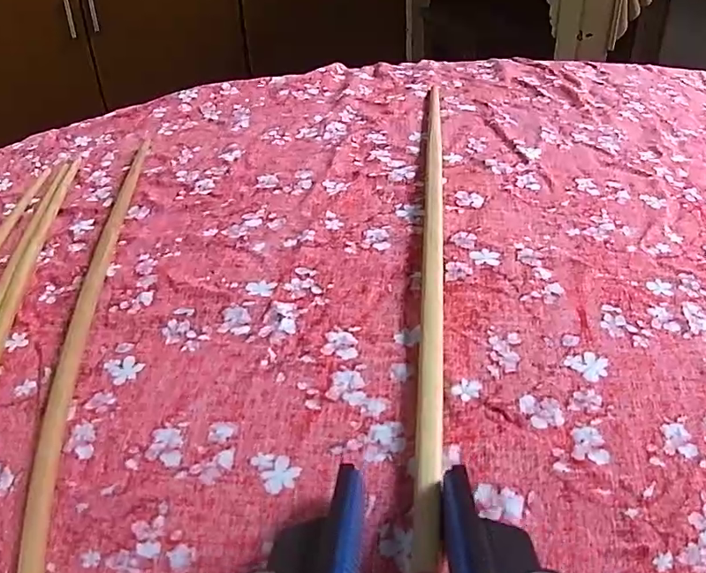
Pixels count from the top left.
Input: Tell which is farther away: pixel (x=160, y=486) or pixel (x=64, y=175).
Output: Pixel (x=64, y=175)
Input: What is the depth value of pixel (x=353, y=44)?
Output: About 131.0cm
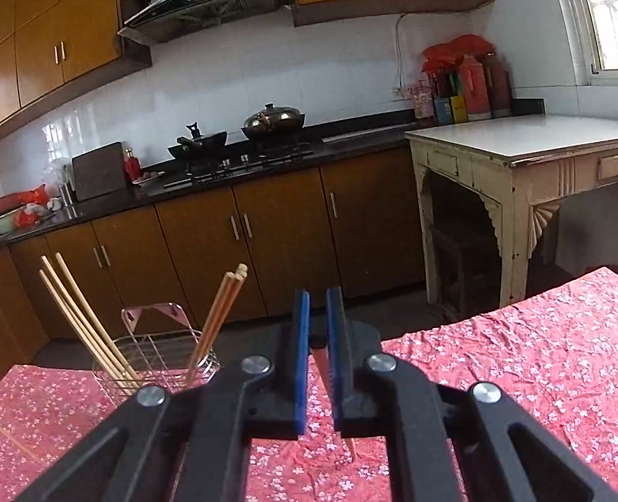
Input: Tell which is farther away: pixel (x=415, y=384) or pixel (x=271, y=217).
Output: Pixel (x=271, y=217)
Input: What is the depth value of pixel (x=492, y=33)?
Output: About 144.0cm
